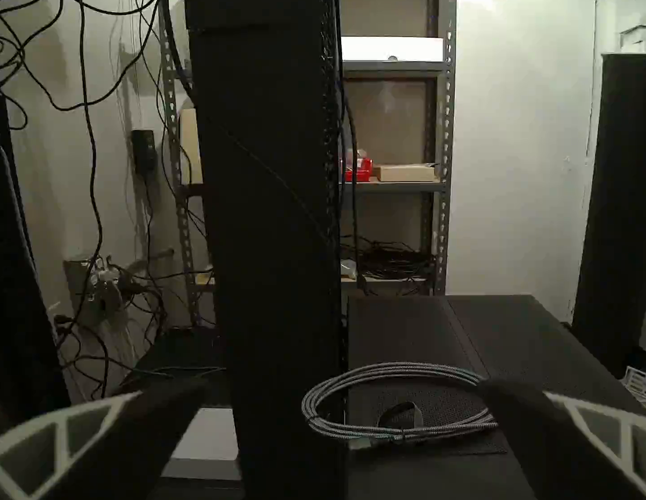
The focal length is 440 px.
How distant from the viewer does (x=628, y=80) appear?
135.5cm

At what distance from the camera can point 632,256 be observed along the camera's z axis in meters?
1.475

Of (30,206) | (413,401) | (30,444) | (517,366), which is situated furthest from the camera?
(30,206)

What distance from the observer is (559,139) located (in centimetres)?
166.6

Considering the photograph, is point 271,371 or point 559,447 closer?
point 559,447

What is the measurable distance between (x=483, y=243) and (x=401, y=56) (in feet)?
2.750

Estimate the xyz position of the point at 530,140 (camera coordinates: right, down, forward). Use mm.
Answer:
(823, -445, 1674)

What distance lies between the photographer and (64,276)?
4.113ft

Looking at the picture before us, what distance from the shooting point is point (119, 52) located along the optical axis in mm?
1570

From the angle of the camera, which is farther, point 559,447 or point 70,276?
point 70,276

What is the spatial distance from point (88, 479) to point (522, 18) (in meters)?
1.933

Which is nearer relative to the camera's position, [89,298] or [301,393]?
[301,393]

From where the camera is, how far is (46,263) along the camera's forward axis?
46.29 inches

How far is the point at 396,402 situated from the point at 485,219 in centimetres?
146.0

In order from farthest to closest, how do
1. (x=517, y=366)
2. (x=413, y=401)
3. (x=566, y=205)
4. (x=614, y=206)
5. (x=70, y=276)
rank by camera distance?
(x=566, y=205), (x=614, y=206), (x=70, y=276), (x=517, y=366), (x=413, y=401)

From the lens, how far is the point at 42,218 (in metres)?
1.170

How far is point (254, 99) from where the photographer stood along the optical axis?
0.461 metres

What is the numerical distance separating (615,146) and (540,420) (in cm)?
172.7

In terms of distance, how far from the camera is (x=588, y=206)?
1.726 m

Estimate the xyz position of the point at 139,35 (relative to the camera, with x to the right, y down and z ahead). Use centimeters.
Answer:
(-74.2, -87.0, 170.9)

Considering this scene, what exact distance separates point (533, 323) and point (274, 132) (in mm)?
470

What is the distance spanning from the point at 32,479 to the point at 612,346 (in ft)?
6.398

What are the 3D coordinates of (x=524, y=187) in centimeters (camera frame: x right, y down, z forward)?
(82.0, -26.3, 172.1)
